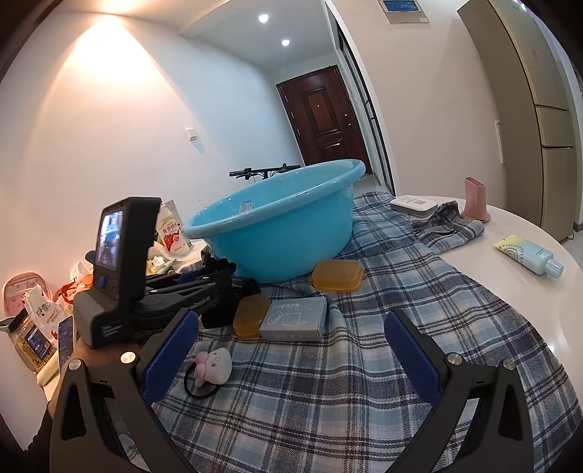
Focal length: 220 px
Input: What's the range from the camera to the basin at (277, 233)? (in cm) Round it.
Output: 25 centimeters.
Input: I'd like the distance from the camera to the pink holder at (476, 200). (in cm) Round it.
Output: 25 centimeters.
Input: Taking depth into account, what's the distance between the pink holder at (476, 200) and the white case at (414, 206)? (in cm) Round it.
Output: 12 centimeters.
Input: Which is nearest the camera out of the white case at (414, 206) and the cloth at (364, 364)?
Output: The cloth.
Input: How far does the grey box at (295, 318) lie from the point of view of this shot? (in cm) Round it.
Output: 21 centimeters.
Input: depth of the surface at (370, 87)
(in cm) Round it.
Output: 116 centimeters.
